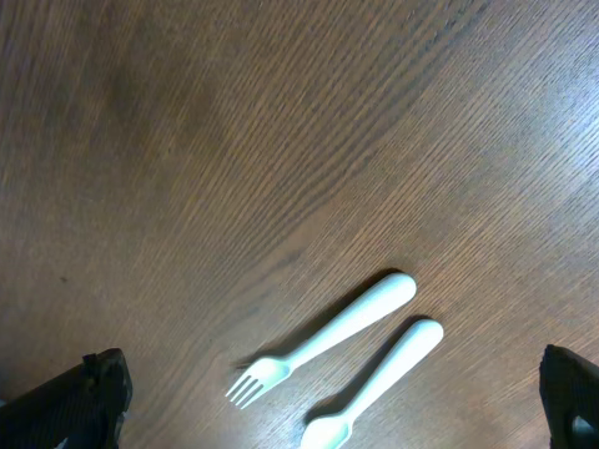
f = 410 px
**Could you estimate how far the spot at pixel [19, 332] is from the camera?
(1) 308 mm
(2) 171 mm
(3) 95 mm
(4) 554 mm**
(1)

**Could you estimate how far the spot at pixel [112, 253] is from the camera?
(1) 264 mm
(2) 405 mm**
(1)

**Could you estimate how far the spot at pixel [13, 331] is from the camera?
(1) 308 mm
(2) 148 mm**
(1)

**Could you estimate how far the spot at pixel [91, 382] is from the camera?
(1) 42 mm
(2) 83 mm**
(2)

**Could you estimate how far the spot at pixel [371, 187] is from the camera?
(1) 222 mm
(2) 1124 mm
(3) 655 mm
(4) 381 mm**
(1)

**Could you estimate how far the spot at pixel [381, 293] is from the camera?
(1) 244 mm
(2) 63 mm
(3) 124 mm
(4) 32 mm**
(1)

